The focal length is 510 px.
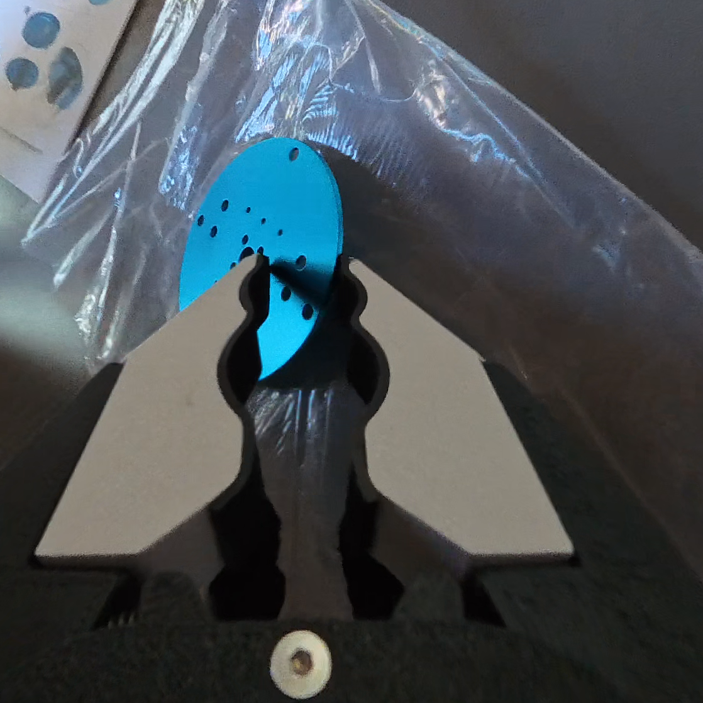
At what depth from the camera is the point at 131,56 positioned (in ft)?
0.71

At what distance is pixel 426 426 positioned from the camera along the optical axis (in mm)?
83

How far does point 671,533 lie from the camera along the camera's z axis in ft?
0.37

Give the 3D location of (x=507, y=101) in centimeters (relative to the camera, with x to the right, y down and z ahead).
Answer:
(4.1, -6.7, 13.4)

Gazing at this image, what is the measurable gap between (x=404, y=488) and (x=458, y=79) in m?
0.12

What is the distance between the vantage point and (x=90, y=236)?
212 millimetres

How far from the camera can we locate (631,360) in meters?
0.12

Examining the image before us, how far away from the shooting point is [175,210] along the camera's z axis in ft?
0.62

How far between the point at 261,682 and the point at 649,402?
3.96 inches

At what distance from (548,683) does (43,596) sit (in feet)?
0.18

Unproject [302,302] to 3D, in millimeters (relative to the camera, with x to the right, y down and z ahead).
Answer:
(-15, -15, 142)

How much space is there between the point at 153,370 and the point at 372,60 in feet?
0.41

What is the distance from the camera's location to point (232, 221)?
16.1 centimetres

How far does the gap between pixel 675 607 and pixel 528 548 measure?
0.02 m

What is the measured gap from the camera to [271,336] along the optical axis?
0.15 meters

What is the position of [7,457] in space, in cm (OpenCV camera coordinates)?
(-15.7, 4.7, 22.0)

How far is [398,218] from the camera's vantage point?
0.486 feet
